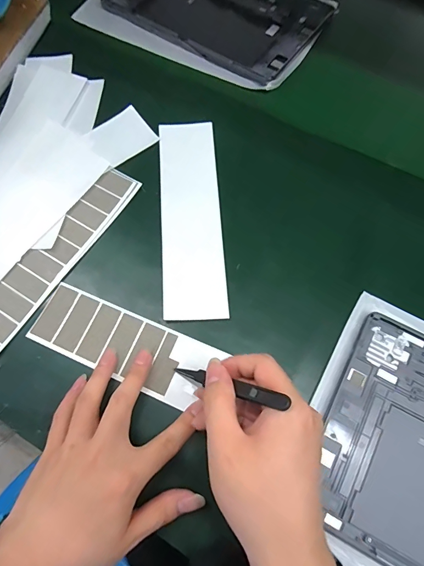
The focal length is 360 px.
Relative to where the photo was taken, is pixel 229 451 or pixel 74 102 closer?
pixel 229 451

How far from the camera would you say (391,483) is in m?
0.272

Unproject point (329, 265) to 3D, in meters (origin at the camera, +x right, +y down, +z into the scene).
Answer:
(0.107, -0.016, 0.336)

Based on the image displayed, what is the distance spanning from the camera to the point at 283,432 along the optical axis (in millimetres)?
208

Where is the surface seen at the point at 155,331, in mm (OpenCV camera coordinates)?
(-50, 43, 312)

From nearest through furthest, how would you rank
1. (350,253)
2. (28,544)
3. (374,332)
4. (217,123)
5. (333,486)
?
(28,544) < (333,486) < (374,332) < (350,253) < (217,123)

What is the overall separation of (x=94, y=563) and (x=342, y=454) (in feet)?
0.615

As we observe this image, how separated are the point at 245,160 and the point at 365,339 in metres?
0.207

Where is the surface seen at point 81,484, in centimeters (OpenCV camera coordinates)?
(-8.6, 13.2, 22.9)

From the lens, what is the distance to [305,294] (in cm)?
32.6

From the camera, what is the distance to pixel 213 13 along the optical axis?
18.56 inches

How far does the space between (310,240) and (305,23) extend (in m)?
0.311

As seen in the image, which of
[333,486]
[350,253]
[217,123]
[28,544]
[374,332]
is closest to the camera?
[28,544]

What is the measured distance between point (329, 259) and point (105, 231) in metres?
0.213

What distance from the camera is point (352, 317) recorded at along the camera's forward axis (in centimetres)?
31.5

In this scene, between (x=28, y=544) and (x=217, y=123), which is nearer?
(x=28, y=544)

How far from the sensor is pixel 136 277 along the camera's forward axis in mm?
326

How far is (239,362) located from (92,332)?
13.7cm

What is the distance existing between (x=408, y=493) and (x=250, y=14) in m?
0.547

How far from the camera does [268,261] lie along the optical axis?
0.339 metres

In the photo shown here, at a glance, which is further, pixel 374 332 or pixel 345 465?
pixel 374 332

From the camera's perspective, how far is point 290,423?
0.687 feet

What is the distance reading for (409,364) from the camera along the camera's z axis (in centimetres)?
30.3
